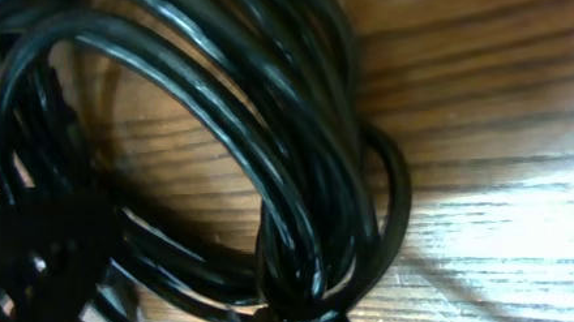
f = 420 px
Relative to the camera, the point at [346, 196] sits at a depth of 8.7 cm.
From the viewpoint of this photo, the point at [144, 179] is 13.9 cm away.
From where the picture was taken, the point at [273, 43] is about 8.4 cm away.
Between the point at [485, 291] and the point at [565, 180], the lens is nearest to the point at [565, 180].
